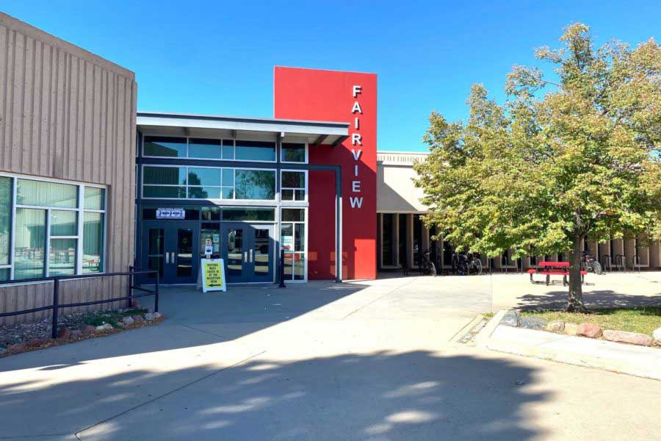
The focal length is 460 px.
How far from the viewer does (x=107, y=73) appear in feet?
36.0

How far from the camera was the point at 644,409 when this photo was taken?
470 centimetres

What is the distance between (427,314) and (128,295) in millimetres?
7294

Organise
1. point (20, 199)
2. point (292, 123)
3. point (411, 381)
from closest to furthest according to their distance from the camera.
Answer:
1. point (411, 381)
2. point (20, 199)
3. point (292, 123)

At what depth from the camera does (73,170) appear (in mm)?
10055

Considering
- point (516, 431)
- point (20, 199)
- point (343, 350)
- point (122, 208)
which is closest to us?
point (516, 431)

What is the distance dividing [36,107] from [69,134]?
85 cm

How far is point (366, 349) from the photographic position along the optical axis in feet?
24.0

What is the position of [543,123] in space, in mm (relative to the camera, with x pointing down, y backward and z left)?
(-2102, -10016, -4608)

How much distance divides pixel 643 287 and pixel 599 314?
27.7 ft

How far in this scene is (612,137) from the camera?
8867 mm

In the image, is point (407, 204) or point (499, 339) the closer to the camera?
point (499, 339)

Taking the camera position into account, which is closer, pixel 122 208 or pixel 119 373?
pixel 119 373

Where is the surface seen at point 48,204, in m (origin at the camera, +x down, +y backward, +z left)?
(-0.33, -9.77, 5.94)

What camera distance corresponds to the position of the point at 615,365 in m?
6.11

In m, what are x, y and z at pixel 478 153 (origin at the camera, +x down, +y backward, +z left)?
(-2.13, -14.89, -4.75)

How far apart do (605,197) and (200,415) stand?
7761 millimetres

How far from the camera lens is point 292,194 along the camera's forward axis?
59.0 ft

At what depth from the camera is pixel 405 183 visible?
21719 millimetres

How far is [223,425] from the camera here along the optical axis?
4328 mm

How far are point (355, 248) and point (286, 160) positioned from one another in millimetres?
4522

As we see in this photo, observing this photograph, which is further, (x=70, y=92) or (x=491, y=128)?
(x=491, y=128)

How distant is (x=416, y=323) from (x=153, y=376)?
220 inches
